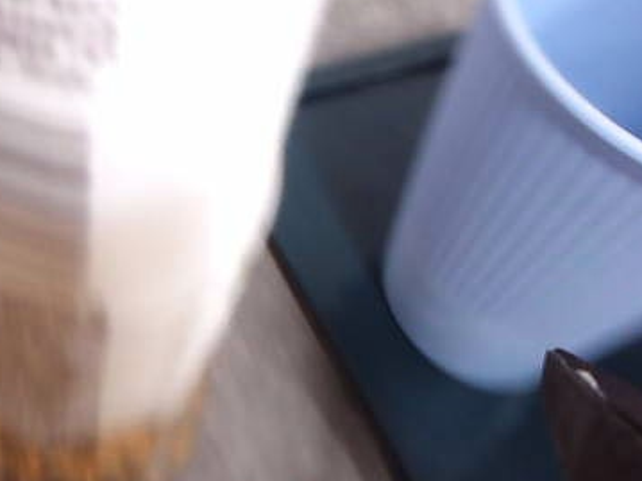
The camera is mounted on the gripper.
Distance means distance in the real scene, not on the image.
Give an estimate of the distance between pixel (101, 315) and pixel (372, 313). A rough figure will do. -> 138 millimetres.
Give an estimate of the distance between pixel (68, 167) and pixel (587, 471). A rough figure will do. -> 78 millimetres.
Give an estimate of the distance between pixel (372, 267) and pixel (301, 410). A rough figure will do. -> 50 millimetres.
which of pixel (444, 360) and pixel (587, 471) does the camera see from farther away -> Pixel (444, 360).
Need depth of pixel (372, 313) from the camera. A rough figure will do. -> 240 millimetres.
